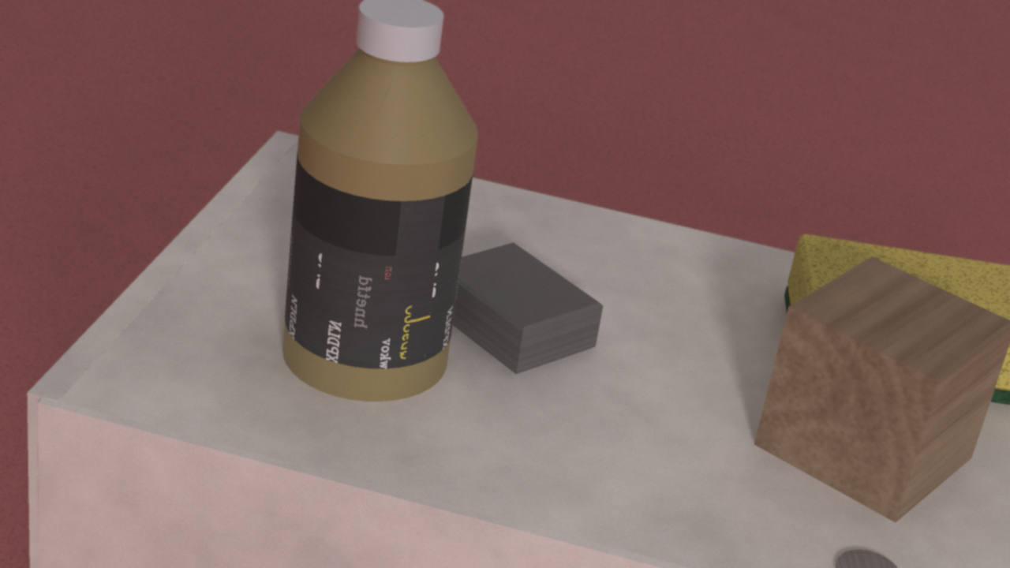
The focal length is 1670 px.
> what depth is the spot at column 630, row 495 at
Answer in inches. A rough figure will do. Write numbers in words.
twenty-four inches
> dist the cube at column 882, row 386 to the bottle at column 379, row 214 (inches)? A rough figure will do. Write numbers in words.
seven inches
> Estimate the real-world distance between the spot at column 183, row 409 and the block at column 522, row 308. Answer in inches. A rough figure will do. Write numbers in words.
six inches
